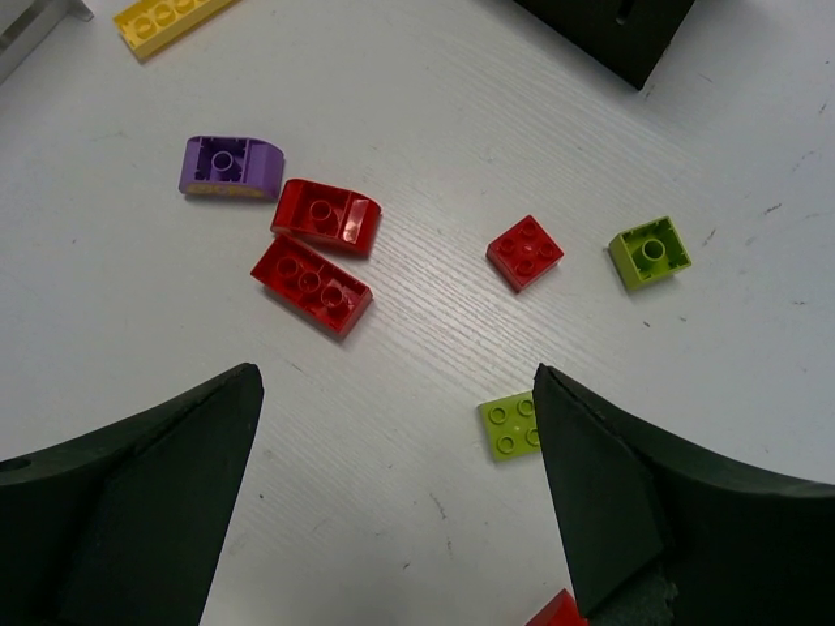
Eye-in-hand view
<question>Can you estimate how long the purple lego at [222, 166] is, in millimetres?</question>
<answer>60 mm.</answer>
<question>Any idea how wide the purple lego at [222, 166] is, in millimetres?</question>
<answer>36 mm.</answer>
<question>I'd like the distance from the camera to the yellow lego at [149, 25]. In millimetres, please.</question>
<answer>351 mm.</answer>
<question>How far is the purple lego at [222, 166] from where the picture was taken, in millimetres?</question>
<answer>322 mm.</answer>
